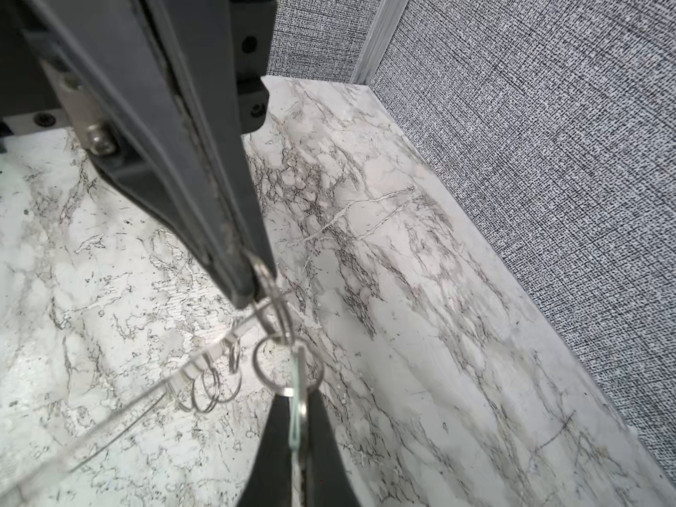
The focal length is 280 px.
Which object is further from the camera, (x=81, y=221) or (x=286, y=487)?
(x=81, y=221)

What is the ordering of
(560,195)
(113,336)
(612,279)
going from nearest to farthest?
1. (113,336)
2. (612,279)
3. (560,195)

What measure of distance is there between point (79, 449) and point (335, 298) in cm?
27.0

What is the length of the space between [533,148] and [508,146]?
3.8 cm

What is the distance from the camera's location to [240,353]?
28.4 cm

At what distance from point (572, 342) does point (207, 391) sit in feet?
1.837

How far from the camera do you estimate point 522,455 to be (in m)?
0.359

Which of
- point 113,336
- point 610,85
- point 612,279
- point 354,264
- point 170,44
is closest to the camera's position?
point 170,44

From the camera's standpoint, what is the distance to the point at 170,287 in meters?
0.287

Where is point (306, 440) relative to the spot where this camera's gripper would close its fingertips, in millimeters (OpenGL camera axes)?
(5, 1, 20)

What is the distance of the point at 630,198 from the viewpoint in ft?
1.467

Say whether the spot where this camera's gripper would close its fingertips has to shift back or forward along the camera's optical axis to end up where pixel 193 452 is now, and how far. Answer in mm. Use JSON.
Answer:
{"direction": "forward", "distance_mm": 134}

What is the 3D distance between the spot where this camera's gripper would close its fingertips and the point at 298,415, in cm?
1.6

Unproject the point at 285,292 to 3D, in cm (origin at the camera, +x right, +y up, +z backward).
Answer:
(-6.6, -4.3, -34.1)

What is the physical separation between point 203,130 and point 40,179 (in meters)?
0.394

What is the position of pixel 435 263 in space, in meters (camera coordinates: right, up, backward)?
(0.150, -0.014, -0.476)

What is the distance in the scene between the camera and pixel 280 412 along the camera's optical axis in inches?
3.18

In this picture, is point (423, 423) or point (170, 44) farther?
point (423, 423)

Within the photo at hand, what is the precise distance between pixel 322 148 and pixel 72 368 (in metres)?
0.457

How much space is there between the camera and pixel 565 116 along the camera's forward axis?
0.483m

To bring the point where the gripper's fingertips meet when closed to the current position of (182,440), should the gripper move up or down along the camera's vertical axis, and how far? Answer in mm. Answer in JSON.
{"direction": "down", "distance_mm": 101}

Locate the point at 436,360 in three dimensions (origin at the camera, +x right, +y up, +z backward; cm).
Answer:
(12.0, -12.4, -38.0)

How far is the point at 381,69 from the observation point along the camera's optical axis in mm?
739

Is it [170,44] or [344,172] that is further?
[344,172]

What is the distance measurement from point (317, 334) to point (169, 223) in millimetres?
271

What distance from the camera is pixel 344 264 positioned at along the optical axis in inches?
15.74

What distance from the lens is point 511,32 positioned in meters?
0.516
